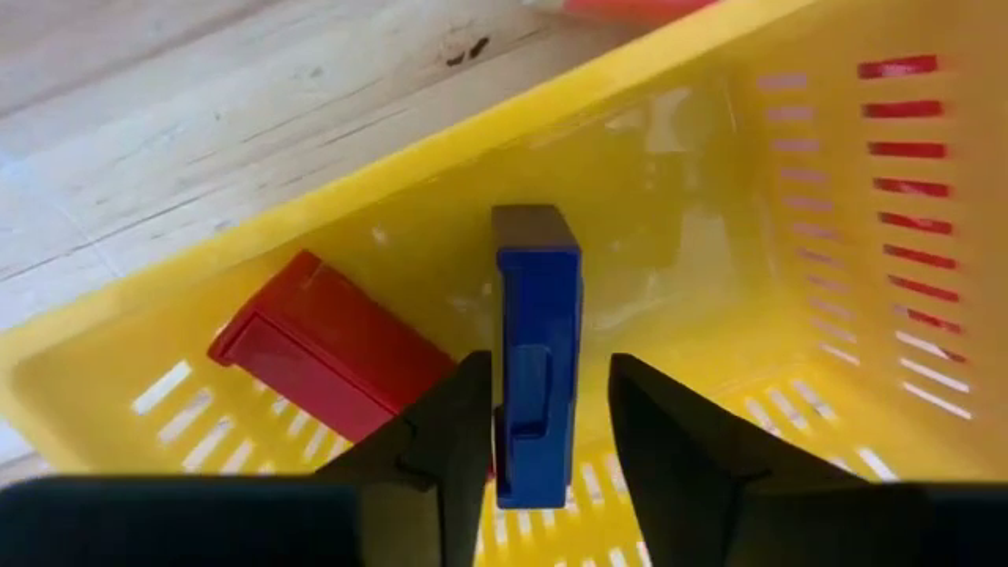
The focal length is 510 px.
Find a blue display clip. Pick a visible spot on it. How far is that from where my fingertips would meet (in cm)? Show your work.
Where the fingertips would meet: at (554, 373), depth ~ 10.9 cm
Blue display clip: at (537, 244), depth ~ 9.0 cm
Ahead = object depth - fingertip depth = 9.0 - 10.9 = -1.9 cm
Right of the fingertips ~ -0.5 cm
Down from the fingertips ~ -2.6 cm
Straight-line distance = sqrt(ahead**2 + right**2 + down**2) = sqrt((-1.9)**2 + (-0.5)**2 + (-2.6)**2) = 3.3 cm
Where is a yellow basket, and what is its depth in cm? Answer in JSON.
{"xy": [767, 164], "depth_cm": 12.0}
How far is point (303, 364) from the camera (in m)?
0.10
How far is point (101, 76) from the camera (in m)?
0.11
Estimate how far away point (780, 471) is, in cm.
6.0
